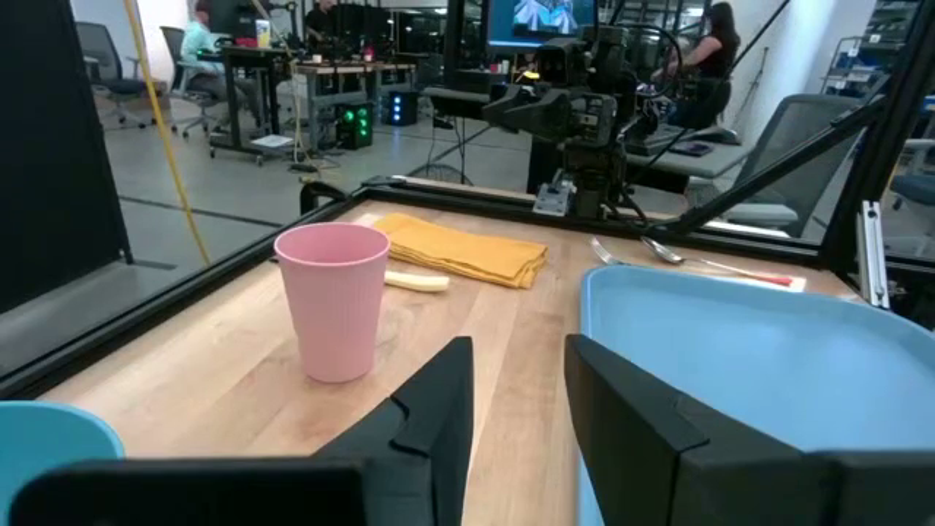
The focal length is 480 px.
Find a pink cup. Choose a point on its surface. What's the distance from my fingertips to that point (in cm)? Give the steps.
Where the fingertips would meet: pixel (515, 350), depth ~ 11.0 cm
Pink cup: pixel (345, 320), depth ~ 34.4 cm
Ahead = object depth - fingertip depth = 34.4 - 11.0 = 23.4 cm
Right of the fingertips ~ -10.2 cm
Down from the fingertips ~ 1.9 cm
Distance = sqrt(ahead**2 + right**2 + down**2) = sqrt(23.4**2 + (-10.2)**2 + 1.9**2) = 25.6 cm
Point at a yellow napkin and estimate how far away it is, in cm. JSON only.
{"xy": [494, 260], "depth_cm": 58.8}
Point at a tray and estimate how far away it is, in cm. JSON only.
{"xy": [810, 364], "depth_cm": 44.0}
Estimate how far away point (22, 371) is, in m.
0.33
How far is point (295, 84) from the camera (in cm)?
405.8
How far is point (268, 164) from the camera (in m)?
4.04
